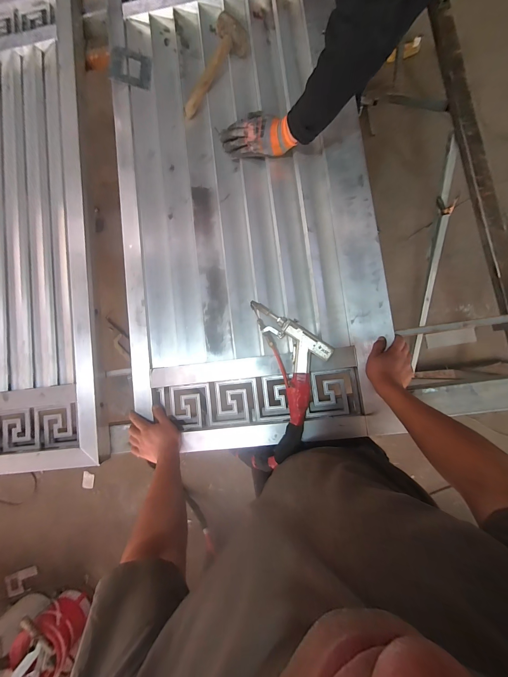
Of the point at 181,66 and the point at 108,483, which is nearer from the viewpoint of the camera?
the point at 181,66

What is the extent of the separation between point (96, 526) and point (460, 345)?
253.5 centimetres

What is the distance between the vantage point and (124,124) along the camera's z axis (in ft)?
2.456

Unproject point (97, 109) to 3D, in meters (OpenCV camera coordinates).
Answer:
(-0.495, -0.727, 0.794)

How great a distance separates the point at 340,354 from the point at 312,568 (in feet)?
1.564

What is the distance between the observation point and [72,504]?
5.443 feet

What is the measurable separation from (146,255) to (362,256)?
1.912ft

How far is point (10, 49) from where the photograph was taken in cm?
84.9

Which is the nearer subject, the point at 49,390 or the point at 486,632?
the point at 486,632

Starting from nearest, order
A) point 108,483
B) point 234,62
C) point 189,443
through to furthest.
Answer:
1. point 189,443
2. point 234,62
3. point 108,483

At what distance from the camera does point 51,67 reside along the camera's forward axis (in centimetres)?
82.9

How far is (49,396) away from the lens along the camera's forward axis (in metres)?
0.707

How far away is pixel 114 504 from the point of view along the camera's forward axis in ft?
5.427

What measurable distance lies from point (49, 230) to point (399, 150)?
204.2 cm

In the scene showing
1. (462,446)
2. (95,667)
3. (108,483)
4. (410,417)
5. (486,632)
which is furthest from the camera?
(108,483)

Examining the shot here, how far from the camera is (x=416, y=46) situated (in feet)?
5.365

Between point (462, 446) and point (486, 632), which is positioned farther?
point (462, 446)

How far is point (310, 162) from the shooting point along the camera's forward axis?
694 millimetres

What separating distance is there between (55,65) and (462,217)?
184.1 cm

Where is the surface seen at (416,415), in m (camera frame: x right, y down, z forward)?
(0.303, 0.143, 0.467)

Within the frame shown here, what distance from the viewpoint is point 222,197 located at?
0.704 meters

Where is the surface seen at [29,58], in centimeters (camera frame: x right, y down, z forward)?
(-75.1, -93.8, 84.0)

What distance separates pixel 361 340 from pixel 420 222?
1.405 metres
